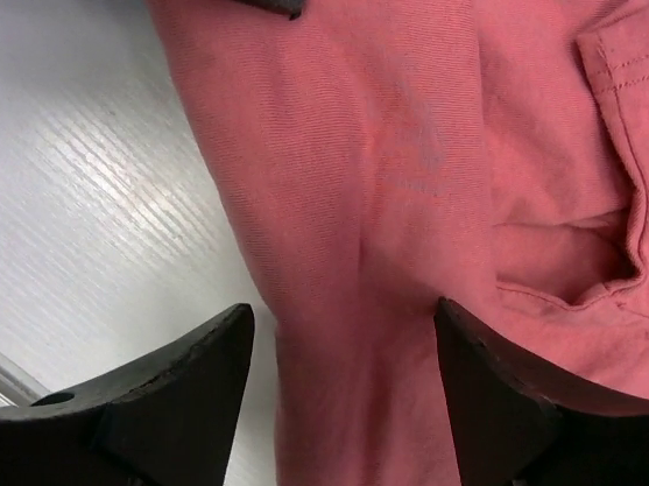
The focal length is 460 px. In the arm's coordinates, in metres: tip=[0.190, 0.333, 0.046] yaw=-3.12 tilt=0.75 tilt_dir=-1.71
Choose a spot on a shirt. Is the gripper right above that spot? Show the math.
Shirt: at (369, 203)
Going straight down, the gripper lands at: (343, 312)
Gap right in the picture ≈ 0.007 m
Gap up in the picture ≈ 0.035 m
Picture right, in the arm's axes = (cos(yaw), sin(yaw)) = (cos(-3.12), sin(-3.12)) = (-1.000, -0.022)
Picture up, in the arm's axes = (-sin(yaw), cos(yaw)) = (0.022, -1.000)
Move = gap right * picture right + gap up * picture up = 0.007 * (-1.000, -0.022) + 0.035 * (0.022, -1.000) = (-0.006, -0.035) m
Target = tip + move = (0.190, 0.333) + (-0.006, -0.035) = (0.184, 0.298) m
Length of the move = sqrt((-0.006)^2 + (-0.035)^2) = 0.036 m
Lined up (within 0.02 m)? 0.036 >= 0.02, so no
